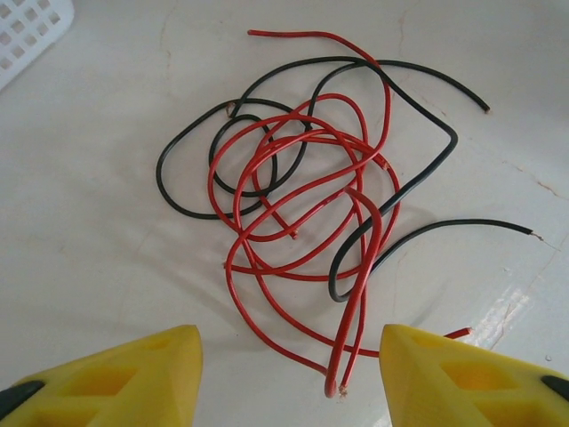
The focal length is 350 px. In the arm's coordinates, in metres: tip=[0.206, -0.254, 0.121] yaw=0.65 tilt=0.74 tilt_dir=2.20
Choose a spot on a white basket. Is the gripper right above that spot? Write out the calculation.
White basket: pixel (32, 24)
Where the gripper would land: (288, 329)
Offset right in the picture: about -0.151 m
Offset up in the picture: about 0.176 m
Picture right, in the arm's axes = (cos(yaw), sin(yaw)) = (cos(0.65), sin(0.65)) = (0.796, 0.605)
Picture up, in the arm's axes = (-sin(yaw), cos(yaw)) = (-0.605, 0.796)
Move = offset right * picture right + offset up * picture up = -0.151 * (0.796, 0.605) + 0.176 * (-0.605, 0.796) = (-0.227, 0.049) m
Goal = tip + move = (0.206, -0.254) + (-0.227, 0.049) = (-0.021, -0.205) m
Length of the move = sqrt((-0.227)^2 + 0.049^2) = 0.232 m
Lined up (within 0.02 m)? 0.232 >= 0.02, so no
